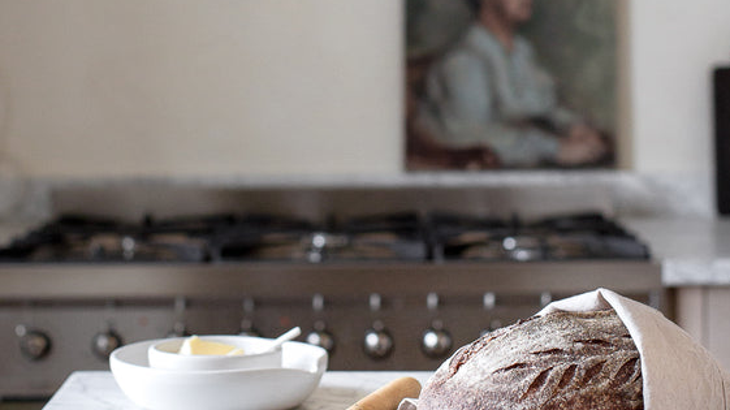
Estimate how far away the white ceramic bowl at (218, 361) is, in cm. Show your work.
Endpoints: (147, 353), (280, 353)
True size: about 14.1 cm
Apparent size = 280 - 147 = 133 px
Focal length: about 1320 px
Depth = focal length * true size / apparent size = 1320 * 14.1 / 133 = 139.9 cm
